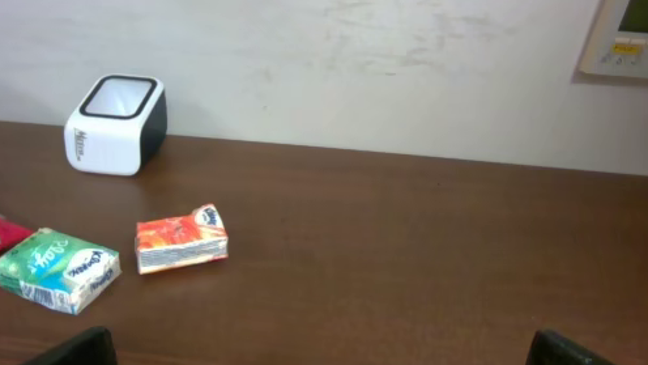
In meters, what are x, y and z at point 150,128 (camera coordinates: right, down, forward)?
(-0.212, -0.065, 0.517)

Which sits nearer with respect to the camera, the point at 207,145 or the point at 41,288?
the point at 41,288

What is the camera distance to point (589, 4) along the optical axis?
0.539 meters

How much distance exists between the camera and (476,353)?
31.1cm

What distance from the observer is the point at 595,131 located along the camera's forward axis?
617 mm

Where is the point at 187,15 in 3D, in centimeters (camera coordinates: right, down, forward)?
(-17.9, -21.8, 55.7)

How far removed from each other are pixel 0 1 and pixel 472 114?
0.652 metres

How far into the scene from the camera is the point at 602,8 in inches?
21.05

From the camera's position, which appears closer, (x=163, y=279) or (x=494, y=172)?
(x=163, y=279)

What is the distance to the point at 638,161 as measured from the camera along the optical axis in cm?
63.7

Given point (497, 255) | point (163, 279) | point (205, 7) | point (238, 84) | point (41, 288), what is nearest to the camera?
point (41, 288)

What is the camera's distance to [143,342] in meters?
0.295

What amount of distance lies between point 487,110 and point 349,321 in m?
0.409

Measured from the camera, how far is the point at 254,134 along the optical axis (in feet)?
2.077

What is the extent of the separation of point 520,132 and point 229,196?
1.405 feet

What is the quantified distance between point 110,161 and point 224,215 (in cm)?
16.2

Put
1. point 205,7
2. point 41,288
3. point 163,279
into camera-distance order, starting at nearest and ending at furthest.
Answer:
point 41,288 < point 163,279 < point 205,7

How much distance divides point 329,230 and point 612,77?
1.488 feet

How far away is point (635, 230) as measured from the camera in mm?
492

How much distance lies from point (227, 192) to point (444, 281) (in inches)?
10.20

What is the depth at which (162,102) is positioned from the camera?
553 mm

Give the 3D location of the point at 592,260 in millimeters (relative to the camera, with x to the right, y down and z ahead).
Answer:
(275, 81, 433)

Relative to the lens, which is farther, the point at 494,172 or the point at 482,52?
the point at 494,172
